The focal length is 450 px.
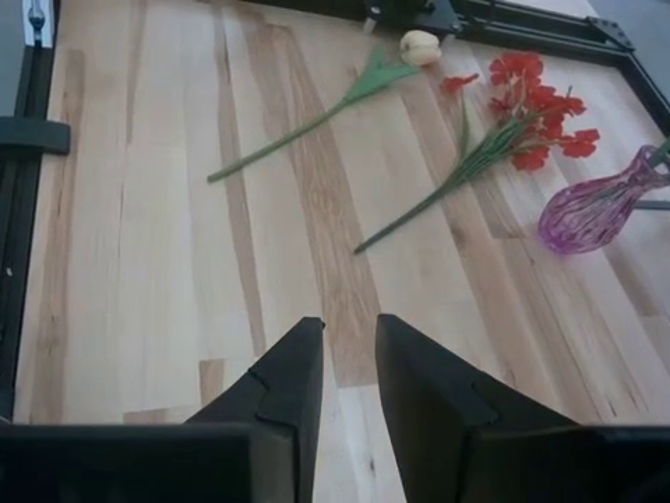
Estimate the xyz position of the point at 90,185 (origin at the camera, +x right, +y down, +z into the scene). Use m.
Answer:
(-0.171, -0.046, 0.305)

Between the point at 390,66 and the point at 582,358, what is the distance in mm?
330

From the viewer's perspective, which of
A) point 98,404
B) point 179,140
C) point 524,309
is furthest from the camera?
point 524,309

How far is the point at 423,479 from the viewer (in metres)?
0.08

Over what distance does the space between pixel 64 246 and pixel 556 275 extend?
40.1 centimetres

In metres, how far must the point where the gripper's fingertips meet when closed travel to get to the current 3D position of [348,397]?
0.20

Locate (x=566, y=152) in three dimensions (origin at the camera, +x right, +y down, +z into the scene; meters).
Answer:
(0.249, -0.107, 0.506)

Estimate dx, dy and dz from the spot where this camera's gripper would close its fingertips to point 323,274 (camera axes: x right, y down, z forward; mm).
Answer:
(-13, -2, 227)

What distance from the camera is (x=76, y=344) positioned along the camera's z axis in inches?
9.97

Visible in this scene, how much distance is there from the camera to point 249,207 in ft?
1.12

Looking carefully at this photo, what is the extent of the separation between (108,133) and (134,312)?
146 millimetres

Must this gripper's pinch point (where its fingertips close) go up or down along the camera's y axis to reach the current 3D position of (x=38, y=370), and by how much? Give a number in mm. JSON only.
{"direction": "down", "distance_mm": 47}

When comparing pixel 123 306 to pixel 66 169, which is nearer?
pixel 123 306

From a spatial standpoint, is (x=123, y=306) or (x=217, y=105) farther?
(x=217, y=105)

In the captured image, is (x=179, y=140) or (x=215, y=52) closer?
(x=179, y=140)

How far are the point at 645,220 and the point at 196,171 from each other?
48.1cm

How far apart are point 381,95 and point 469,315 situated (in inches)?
9.42

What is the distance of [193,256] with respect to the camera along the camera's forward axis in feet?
1.01

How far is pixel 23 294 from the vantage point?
256mm

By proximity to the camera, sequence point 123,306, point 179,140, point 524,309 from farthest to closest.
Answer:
point 524,309, point 179,140, point 123,306

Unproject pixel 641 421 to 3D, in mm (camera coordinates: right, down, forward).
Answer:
(244, 135, 374)

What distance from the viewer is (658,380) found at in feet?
1.32

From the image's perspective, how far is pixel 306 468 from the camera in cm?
7.0

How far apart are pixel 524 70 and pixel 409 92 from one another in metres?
0.15

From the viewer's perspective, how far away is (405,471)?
0.09 metres

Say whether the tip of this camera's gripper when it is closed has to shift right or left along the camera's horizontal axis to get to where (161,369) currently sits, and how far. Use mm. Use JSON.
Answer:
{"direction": "left", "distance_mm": 107}

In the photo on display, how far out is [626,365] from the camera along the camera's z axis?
399 mm
